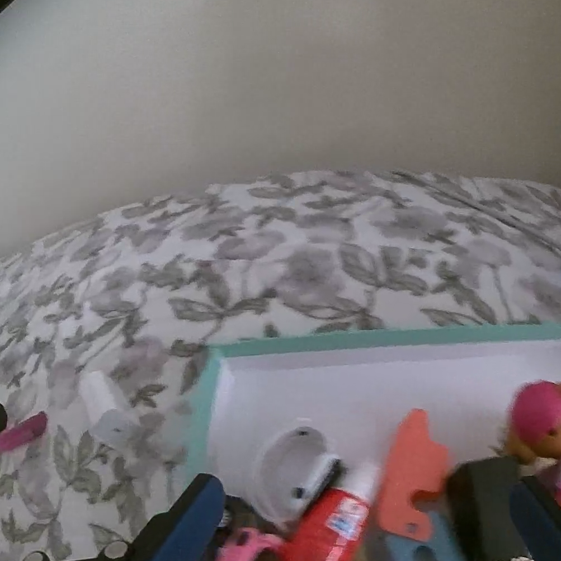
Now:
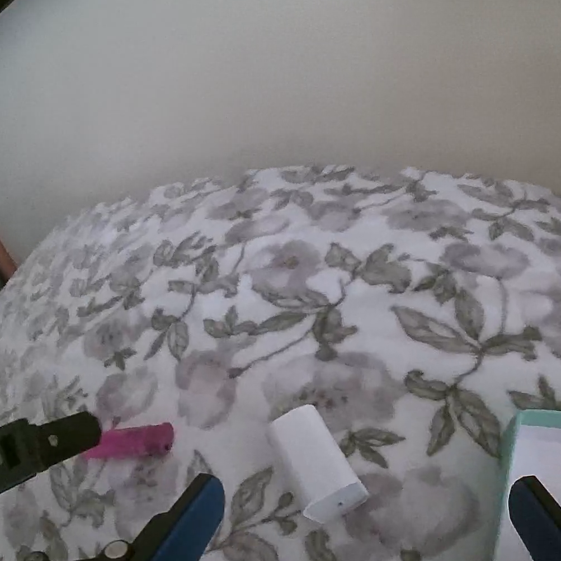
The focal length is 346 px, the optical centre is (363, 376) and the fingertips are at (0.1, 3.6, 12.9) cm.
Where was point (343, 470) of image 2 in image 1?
[107, 403]
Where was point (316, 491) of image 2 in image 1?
[93, 422]
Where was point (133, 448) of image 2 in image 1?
[25, 435]
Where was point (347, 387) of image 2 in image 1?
[138, 361]
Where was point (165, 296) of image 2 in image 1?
[41, 327]
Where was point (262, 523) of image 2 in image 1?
[92, 460]
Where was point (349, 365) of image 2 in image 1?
[140, 346]
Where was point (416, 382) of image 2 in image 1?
[178, 347]
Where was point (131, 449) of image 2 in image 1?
[24, 436]
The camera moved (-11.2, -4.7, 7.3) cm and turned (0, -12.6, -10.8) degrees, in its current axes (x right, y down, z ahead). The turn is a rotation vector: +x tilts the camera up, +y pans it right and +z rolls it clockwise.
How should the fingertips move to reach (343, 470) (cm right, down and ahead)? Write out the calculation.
Same point in image 1: (107, 403)
Lens distortion: too large to triangulate
Depth by eye ≈ 13.2 cm
Right of the camera = (x - centre x) · depth / focal length = (343 - 363) · 13.2 / 346 = -0.8 cm
Down from the camera = (y - centre y) · depth / focal length = (470 - 376) · 13.2 / 346 = 3.6 cm
Offset = (right, down, depth) - fingertips = (-0.8, 3.6, 13.2) - (0.1, 3.6, 12.9) = (-0.9, 0.0, 0.3) cm
If I closed now, would that point be between the fingertips? yes
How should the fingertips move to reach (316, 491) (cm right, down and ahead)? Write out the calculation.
Same point in image 1: (93, 422)
Lens distortion: too large to triangulate
Depth by eye ≈ 12.7 cm
Right of the camera ≈ -1.8 cm
Down from the camera ≈ 4.4 cm
Offset = (right, down, depth) - fingertips = (-1.8, 4.4, 12.7) - (0.1, 3.6, 12.9) = (-1.9, 0.8, -0.2) cm
If I closed now, would that point be between the fingertips? yes
